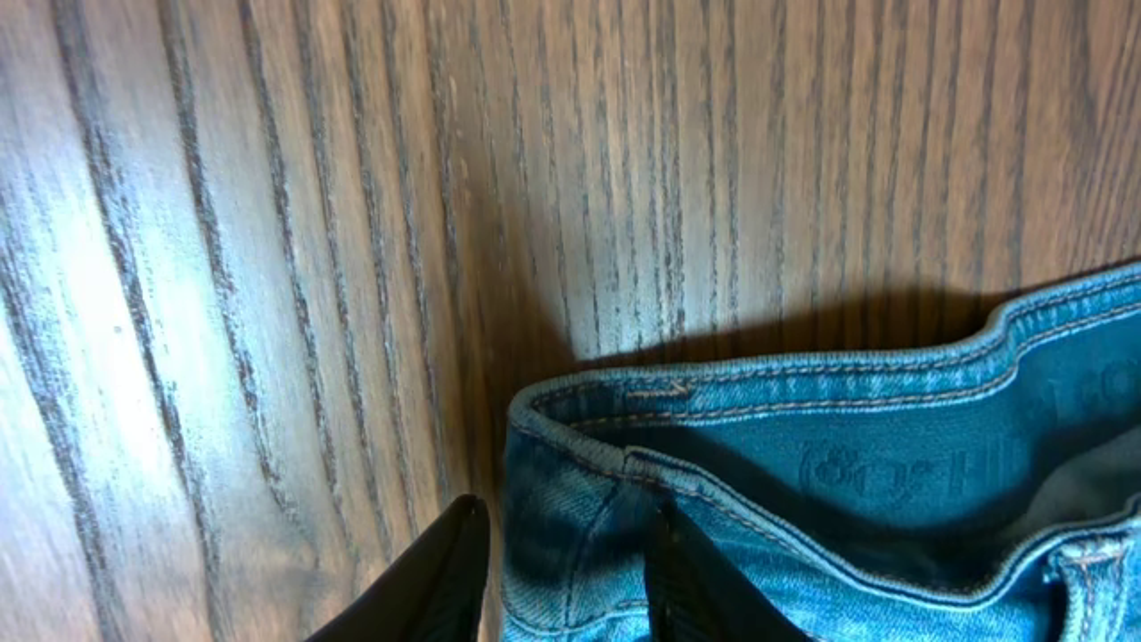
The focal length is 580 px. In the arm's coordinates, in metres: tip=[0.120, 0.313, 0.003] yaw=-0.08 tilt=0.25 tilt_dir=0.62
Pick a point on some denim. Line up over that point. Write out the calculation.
Denim: pixel (856, 518)
Spot straight below the gripper: (567, 527)
Error right in the image: about 0.058 m
Error up in the image: about -0.008 m
Image right, in the arm's axes = (cos(yaw), sin(yaw)) = (cos(-0.08), sin(-0.08)) = (0.997, -0.080)
Image up, in the arm's axes = (-sin(yaw), cos(yaw)) = (0.080, 0.997)
Move = error right * image right + error up * image up = 0.058 * (0.997, -0.080) + (-0.008) * (0.080, 0.997) = (0.057, -0.013) m
Goal = tip + move = (0.120, 0.313) + (0.057, -0.013) = (0.177, 0.300) m
Length of the move = sqrt(0.057^2 + (-0.013)^2) = 0.058 m
Lined up before the move (within 0.02 m)? 0.058 >= 0.02, so no
